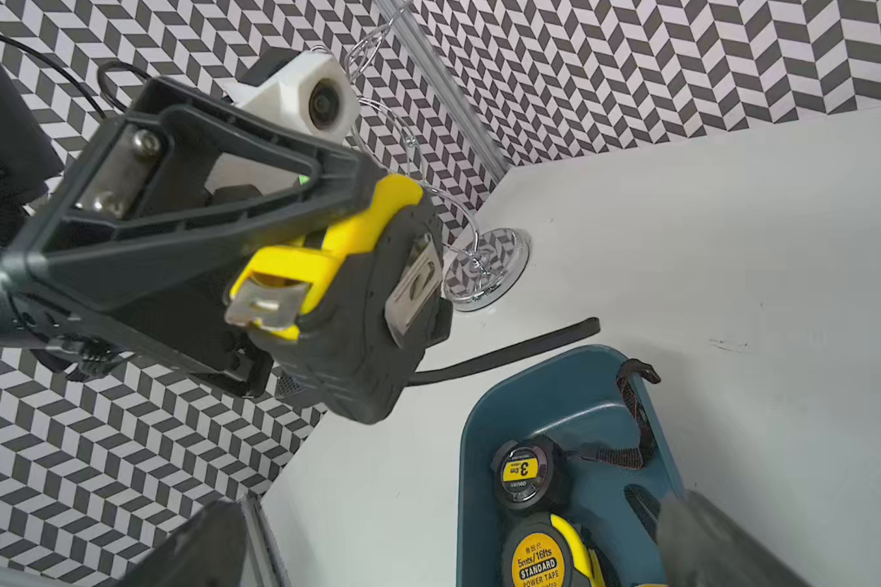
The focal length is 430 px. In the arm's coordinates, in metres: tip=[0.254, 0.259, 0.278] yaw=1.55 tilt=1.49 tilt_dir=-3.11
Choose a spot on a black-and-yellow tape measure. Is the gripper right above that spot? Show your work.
Black-and-yellow tape measure: at (360, 339)
Going straight down, the gripper lands: below the picture
Error right in the picture ≈ -0.005 m
Error up in the picture ≈ 0.036 m
Picture right, in the arm's axes = (cos(yaw), sin(yaw)) = (cos(1.55), sin(1.55)) = (0.021, 1.000)
Picture up, in the arm's axes = (-sin(yaw), cos(yaw)) = (-1.000, 0.021)
Move = error right × picture right + error up × picture up = -0.005 × (0.021, 1.000) + 0.036 × (-1.000, 0.021) = (-0.036, -0.004) m
Goal = tip + move = (0.254, 0.259) + (-0.036, -0.004) = (0.218, 0.255) m
Length of the move = √((-0.036)² + (-0.004)²) = 0.036 m
Lined up (within 0.02 m)? 0.036 ≥ 0.02, so no
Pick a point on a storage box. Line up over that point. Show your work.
Storage box: at (565, 394)
Going straight down, the gripper lands: below the picture
Error right in the picture ≈ -0.014 m
Error up in the picture ≈ 0.215 m
Picture right, in the arm's axes = (cos(yaw), sin(yaw)) = (cos(1.55), sin(1.55)) = (0.021, 1.000)
Picture up, in the arm's axes = (-sin(yaw), cos(yaw)) = (-1.000, 0.021)
Move = error right × picture right + error up × picture up = -0.014 × (0.021, 1.000) + 0.215 × (-1.000, 0.021) = (-0.215, -0.009) m
Goal = tip + move = (0.254, 0.259) + (-0.215, -0.009) = (0.039, 0.250) m
Length of the move = √((-0.215)² + (-0.009)²) = 0.215 m
Lined up before moving (within 0.02 m)? 0.215 ≥ 0.02, so no
